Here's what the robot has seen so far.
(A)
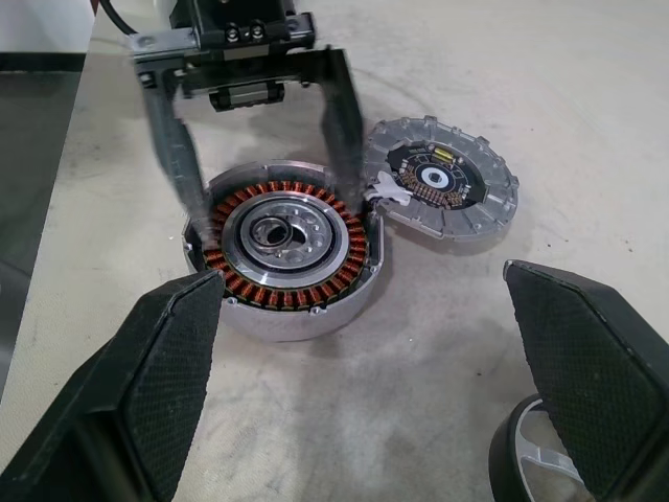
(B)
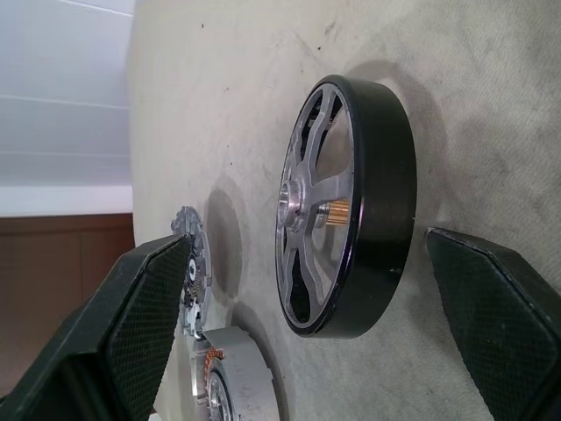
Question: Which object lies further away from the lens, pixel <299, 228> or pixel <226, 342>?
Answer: Pixel <226, 342>.

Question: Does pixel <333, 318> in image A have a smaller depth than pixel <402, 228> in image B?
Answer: No.

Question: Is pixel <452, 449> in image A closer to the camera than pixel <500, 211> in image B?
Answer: No.

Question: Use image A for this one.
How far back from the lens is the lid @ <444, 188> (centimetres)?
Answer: 22.9 cm.

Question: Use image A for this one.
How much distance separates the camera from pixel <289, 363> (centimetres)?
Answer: 18.2 cm.

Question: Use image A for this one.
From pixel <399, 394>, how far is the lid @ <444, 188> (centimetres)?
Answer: 11.4 cm.

